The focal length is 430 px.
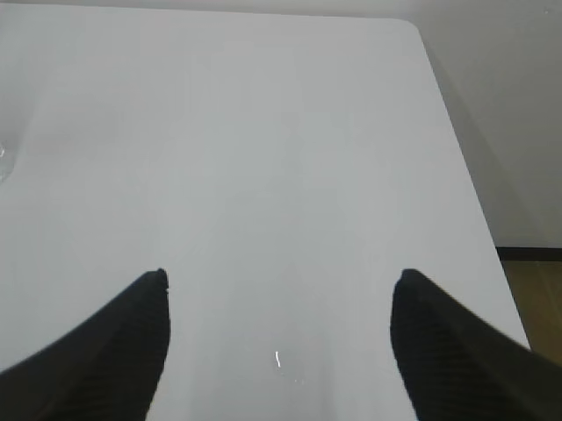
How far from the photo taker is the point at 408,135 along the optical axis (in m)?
0.475

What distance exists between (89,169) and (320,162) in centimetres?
22.9

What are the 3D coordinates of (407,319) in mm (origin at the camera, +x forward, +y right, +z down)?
(104, 30, 30)

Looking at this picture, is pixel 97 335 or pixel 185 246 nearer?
pixel 97 335

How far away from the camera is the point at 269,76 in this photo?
20.68 inches

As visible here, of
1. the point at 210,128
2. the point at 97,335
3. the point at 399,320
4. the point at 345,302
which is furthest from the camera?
the point at 210,128

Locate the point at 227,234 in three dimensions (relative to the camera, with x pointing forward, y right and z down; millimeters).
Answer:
(386, -49, 36)

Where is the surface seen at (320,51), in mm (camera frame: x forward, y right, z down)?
(562, 50, -187)

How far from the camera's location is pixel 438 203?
0.419m

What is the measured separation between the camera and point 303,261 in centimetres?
37.3

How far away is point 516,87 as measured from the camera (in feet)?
2.286

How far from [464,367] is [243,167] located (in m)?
0.369

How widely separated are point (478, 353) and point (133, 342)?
0.218 feet

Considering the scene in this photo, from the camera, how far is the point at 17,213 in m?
0.391

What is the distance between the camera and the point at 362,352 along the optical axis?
329mm

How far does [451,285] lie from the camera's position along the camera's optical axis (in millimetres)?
367

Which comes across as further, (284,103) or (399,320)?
(284,103)

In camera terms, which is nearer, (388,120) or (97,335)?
(97,335)

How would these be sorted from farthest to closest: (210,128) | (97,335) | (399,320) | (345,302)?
1. (210,128)
2. (345,302)
3. (399,320)
4. (97,335)

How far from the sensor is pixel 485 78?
0.687 metres

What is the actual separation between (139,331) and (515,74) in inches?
29.07

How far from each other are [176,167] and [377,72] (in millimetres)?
279

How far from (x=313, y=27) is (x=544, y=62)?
1.186ft
